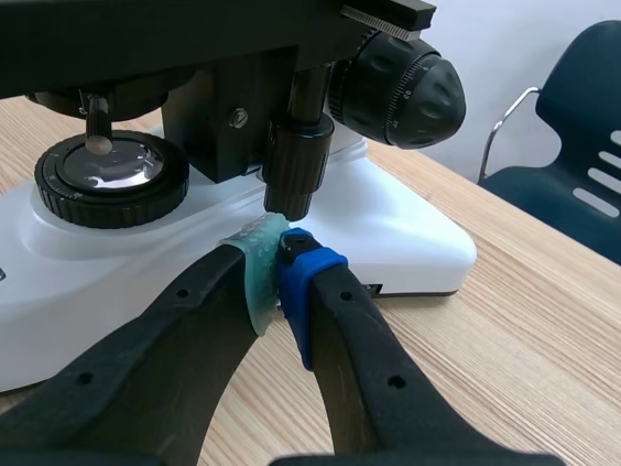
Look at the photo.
Is pixel (111,39) set back farther from the camera than pixel (370,246)?
No
Is pixel (183,181) set back farther from the camera than pixel (467,150)?
No
Is pixel (518,53) set back farther from the camera than pixel (358,397)?
Yes
Depth reading at pixel (427,389) in centimeters? A rough figure will do.
About 6 cm
Kindly provide the distance between pixel (111,39) and pixel (518,53). In centimeters, please. A rough figure will do.
About 109 cm
Judging from the image, how far is pixel (427,389) from pixel (467,150) in centimeters? A rough figure will do.
About 118 cm
What distance separates pixel (370,246) from pixel (358,397) in centimeters? A rough figure will do.
About 18 cm
